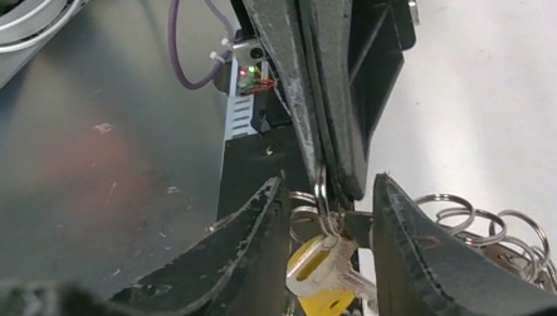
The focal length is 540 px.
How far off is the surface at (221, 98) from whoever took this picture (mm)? 595
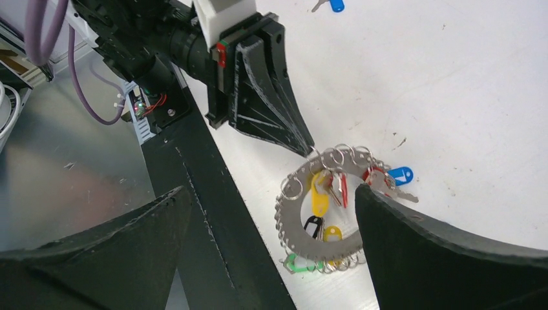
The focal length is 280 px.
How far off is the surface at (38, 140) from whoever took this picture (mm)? 596
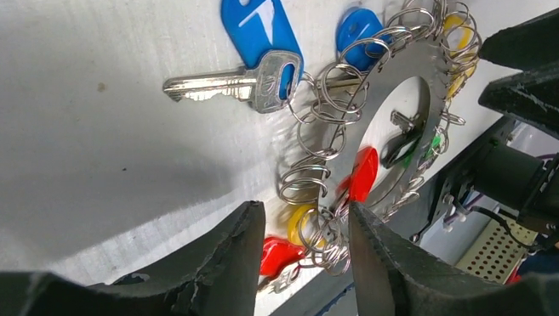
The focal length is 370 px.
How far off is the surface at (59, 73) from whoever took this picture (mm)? 102
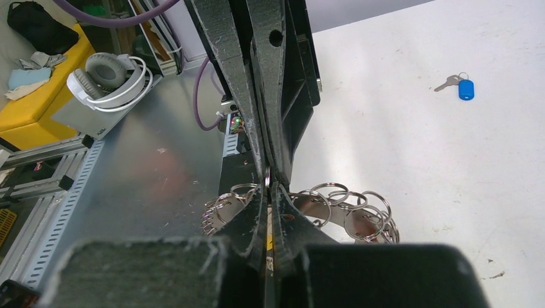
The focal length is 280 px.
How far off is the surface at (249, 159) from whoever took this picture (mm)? 513
